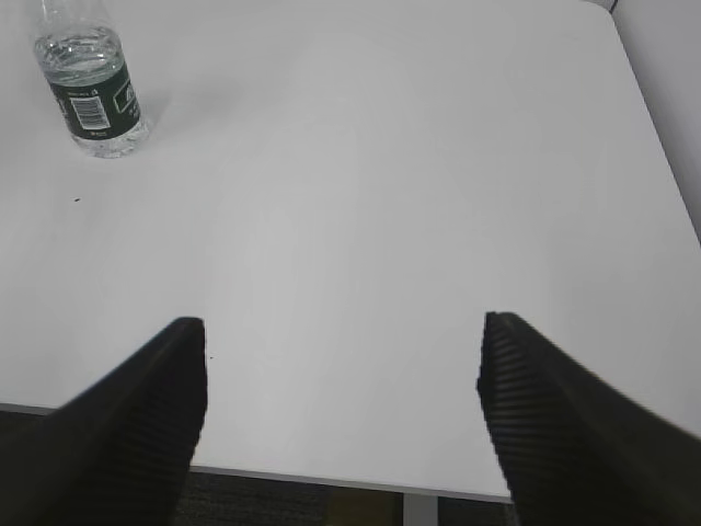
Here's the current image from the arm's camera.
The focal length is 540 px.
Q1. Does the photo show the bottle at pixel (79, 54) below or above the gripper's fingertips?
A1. Above

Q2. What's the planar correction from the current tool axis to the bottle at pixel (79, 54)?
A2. Left: 18.2 centimetres / up: 3.6 centimetres

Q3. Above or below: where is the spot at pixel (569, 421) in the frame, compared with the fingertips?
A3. Below

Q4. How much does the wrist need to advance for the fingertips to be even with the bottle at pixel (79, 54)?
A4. About 30.6 centimetres

